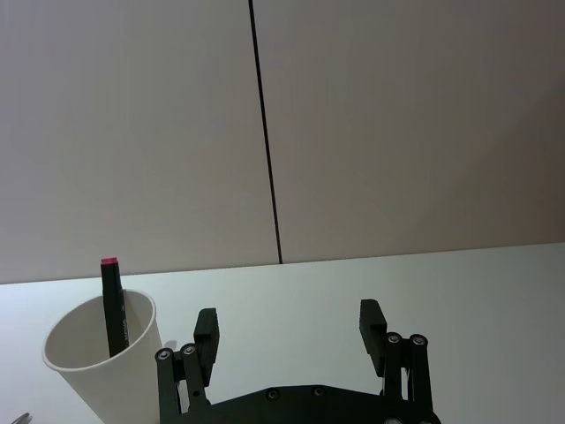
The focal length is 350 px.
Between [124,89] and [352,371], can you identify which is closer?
[352,371]

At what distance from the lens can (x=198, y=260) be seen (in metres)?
0.526

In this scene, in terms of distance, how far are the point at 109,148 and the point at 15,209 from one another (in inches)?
7.07

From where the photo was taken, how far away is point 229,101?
411mm

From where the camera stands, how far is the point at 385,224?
0.492m

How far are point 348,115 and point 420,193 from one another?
0.149 meters

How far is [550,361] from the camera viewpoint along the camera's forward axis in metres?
0.361

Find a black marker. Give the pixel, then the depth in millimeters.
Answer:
(113, 305), 314 millimeters

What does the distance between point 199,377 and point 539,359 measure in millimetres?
391

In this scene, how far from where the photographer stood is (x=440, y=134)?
1.392 ft

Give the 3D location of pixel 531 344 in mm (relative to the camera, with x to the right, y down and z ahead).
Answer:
(276, 145, 379)

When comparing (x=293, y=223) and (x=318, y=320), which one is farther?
(x=293, y=223)

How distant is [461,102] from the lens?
1.328ft

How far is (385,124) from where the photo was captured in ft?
1.378

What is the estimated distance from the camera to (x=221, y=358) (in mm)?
390

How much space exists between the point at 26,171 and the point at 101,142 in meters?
0.116

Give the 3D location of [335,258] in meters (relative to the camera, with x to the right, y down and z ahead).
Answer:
(0.080, 0.069, 0.522)

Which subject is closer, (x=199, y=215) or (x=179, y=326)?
(x=179, y=326)
